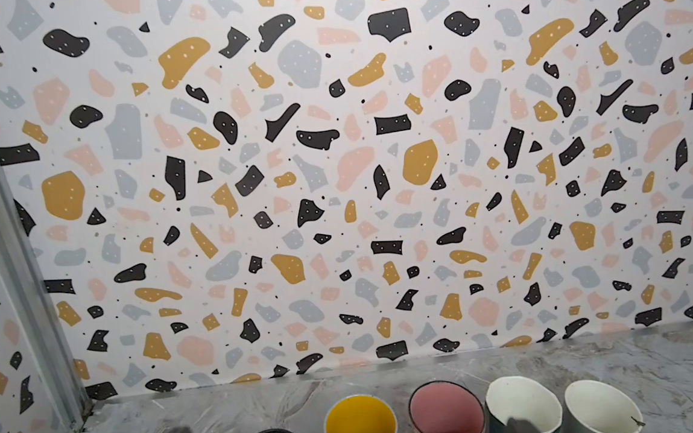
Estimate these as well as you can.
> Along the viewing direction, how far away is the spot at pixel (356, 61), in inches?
Roughly 22 inches.
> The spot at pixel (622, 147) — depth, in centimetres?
Roughly 65 centimetres.
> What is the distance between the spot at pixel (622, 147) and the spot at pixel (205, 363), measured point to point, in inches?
Roughly 30 inches.
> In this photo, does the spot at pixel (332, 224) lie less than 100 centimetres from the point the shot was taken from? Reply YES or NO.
YES.
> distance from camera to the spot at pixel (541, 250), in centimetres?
Roughly 70 centimetres.
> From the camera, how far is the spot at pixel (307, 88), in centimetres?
Roughly 55 centimetres.
